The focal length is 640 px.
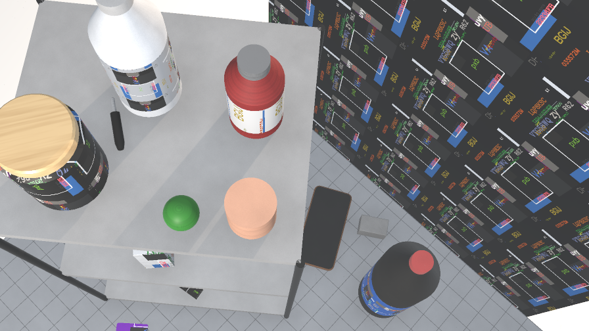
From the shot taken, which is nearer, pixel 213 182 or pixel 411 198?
pixel 213 182

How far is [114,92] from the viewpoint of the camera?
683mm

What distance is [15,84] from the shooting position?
197.2 centimetres

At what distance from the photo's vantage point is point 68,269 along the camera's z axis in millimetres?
867

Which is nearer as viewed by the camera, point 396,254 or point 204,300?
point 396,254

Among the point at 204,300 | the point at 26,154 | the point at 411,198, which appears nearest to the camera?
the point at 26,154

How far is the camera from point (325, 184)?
119.8 cm

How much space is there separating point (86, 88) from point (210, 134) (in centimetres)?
14.4

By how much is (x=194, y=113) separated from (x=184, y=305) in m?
0.530

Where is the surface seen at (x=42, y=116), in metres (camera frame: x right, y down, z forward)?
(-0.218, -0.042, 0.548)

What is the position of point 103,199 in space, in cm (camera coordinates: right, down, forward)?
(-19.4, 3.4, 64.4)

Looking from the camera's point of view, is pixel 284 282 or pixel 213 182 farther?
pixel 284 282

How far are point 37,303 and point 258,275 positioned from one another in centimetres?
46.9

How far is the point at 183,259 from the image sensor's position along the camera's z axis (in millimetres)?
878

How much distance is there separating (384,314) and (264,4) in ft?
4.339

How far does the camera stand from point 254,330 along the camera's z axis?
3.631ft

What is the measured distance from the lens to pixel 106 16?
1.744 ft

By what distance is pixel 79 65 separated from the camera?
0.692 metres

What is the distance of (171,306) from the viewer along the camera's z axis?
1114 millimetres

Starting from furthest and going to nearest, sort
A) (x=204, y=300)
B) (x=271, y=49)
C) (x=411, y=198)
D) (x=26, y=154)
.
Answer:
(x=411, y=198) > (x=204, y=300) > (x=271, y=49) > (x=26, y=154)

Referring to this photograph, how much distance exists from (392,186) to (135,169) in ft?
3.345

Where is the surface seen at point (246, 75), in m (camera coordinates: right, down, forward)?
(-0.043, -0.081, 0.567)

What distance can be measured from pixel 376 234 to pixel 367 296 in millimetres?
136
